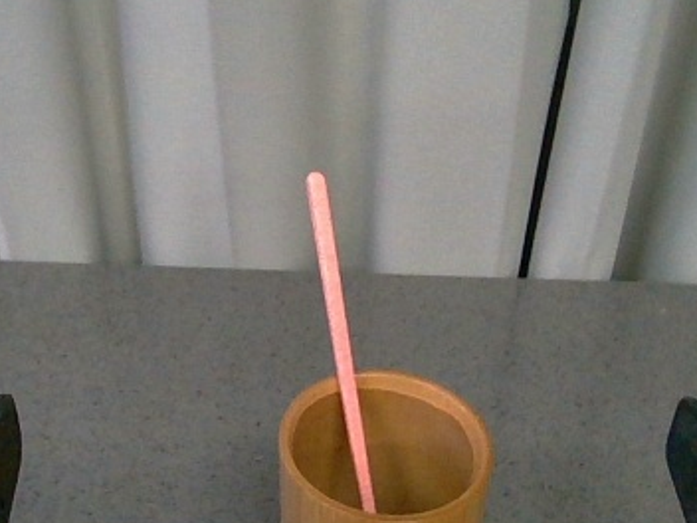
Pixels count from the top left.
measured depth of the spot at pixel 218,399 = 51.5 centimeters
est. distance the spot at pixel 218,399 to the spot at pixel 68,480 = 11.0 centimeters
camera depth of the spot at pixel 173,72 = 55.8 centimeters
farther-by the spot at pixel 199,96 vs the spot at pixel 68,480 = 12.0 centimeters
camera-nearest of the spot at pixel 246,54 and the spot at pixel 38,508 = the spot at pixel 38,508
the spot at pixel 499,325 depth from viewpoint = 60.4 centimeters
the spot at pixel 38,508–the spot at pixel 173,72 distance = 30.8 centimeters
